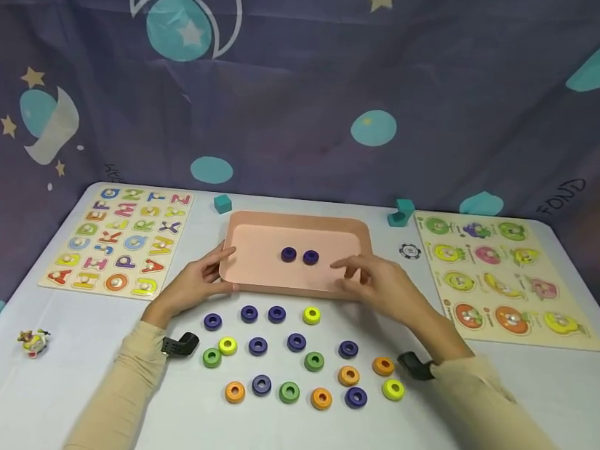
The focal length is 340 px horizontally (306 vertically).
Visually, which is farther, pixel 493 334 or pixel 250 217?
pixel 250 217

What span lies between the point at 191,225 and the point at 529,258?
0.644 metres

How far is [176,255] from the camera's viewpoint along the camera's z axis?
62.3 cm

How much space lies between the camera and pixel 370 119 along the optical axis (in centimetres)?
60.6

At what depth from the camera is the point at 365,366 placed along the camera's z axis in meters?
0.528

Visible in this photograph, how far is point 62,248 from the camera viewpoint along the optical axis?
59.2 cm

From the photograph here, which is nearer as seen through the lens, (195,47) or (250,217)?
(195,47)

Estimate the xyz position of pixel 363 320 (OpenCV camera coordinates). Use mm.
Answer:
(101, 175, 583)

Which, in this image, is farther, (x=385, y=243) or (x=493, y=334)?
(x=385, y=243)

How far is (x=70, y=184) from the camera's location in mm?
673

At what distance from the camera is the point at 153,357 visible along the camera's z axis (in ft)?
1.448

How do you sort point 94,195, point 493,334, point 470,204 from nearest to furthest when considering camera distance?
point 493,334 → point 94,195 → point 470,204

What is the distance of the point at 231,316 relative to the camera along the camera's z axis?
559 mm

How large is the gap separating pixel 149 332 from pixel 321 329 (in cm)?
27.0

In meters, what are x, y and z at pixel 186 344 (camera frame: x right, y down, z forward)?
(-0.168, 0.199, 0.485)

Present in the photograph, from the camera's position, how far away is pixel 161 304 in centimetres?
48.6

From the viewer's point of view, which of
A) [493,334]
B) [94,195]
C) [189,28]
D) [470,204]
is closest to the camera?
[189,28]

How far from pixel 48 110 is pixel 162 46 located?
266 millimetres

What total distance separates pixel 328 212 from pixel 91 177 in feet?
1.804

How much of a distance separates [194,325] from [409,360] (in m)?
0.320

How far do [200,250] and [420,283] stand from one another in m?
0.406

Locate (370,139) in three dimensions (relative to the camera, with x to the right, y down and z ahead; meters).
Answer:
(0.122, -0.167, 0.637)

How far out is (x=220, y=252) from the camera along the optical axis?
1.925 feet
